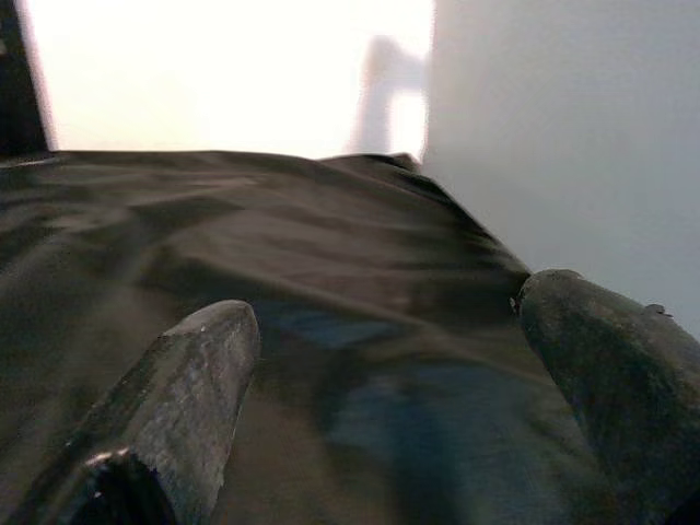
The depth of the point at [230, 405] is 82 millimetres.
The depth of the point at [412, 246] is 353 millimetres.
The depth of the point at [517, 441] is 176 millimetres.
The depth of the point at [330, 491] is 148 millimetres.
